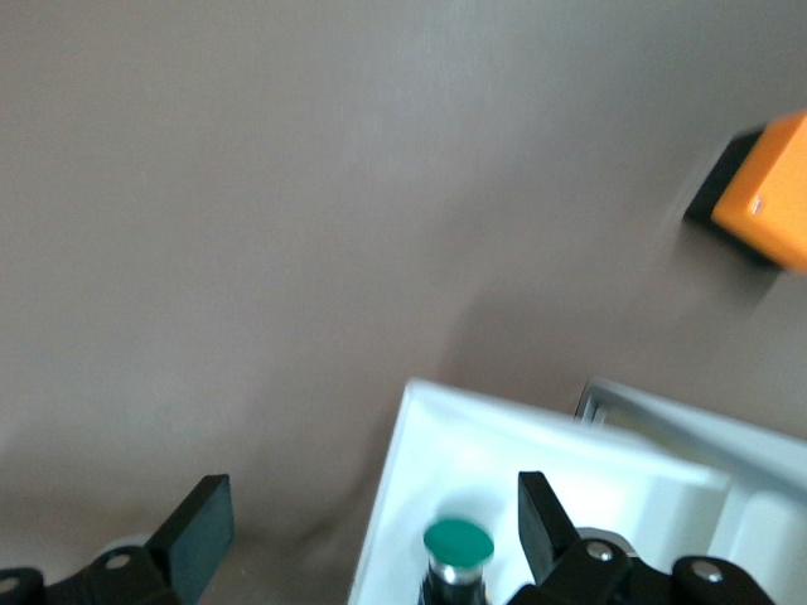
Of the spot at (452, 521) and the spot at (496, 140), the spot at (452, 521) is higher.
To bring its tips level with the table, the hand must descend 19.0 cm.
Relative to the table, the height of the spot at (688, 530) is 11.0 cm.
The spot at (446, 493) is 9.4 cm above the table.
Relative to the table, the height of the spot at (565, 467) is 9.5 cm.
